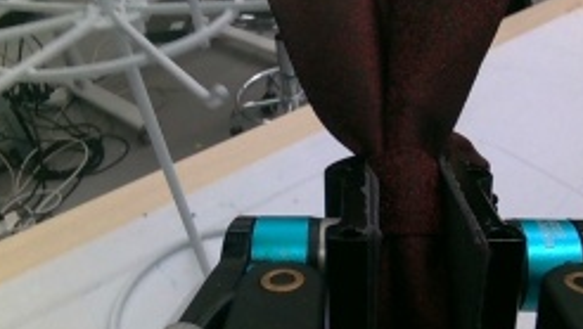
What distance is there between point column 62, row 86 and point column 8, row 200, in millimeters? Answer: I get 630 mm.
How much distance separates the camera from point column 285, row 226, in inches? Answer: I'd estimate 3.4 in.
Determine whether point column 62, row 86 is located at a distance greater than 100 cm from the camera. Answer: Yes
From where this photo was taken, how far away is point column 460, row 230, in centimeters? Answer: That's 8.0 cm.
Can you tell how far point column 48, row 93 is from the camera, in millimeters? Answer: The camera is 1948 mm from point column 48, row 93.
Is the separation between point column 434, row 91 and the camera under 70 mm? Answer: No
